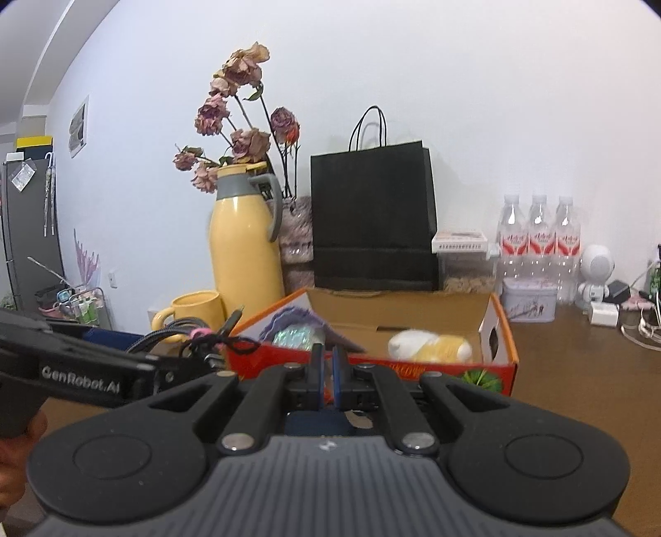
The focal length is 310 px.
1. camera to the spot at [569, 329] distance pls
approximately 40.8 cm
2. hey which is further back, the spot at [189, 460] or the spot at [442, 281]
the spot at [442, 281]
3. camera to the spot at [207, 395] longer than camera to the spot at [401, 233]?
no
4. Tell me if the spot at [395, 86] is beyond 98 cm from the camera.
no
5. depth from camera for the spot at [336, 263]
approximately 65.1 cm
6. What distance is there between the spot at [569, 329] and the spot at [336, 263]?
approximately 48.2 cm
